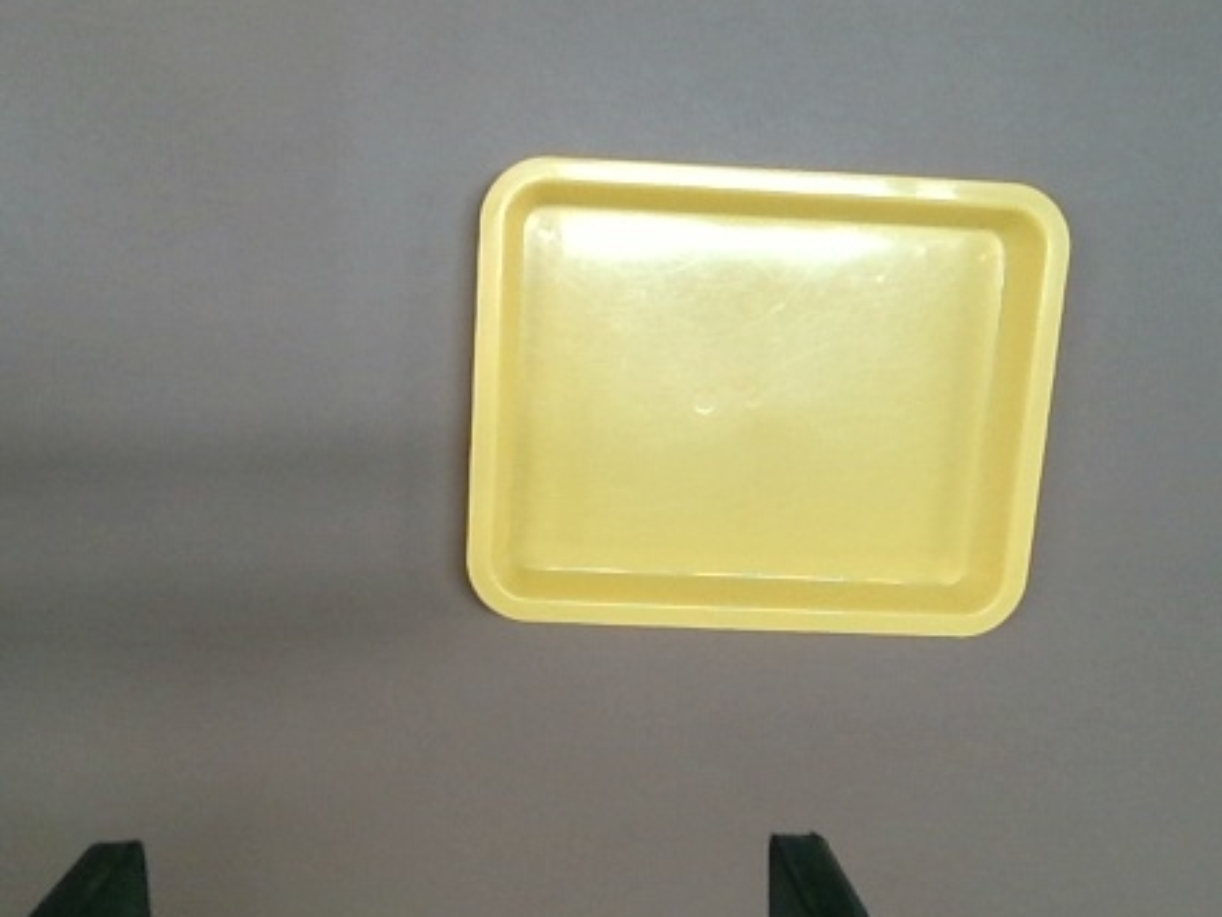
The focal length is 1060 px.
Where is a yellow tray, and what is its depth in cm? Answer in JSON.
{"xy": [770, 399], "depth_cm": 62.7}
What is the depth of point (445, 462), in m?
0.63
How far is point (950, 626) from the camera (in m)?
0.63
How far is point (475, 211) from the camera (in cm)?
60.3
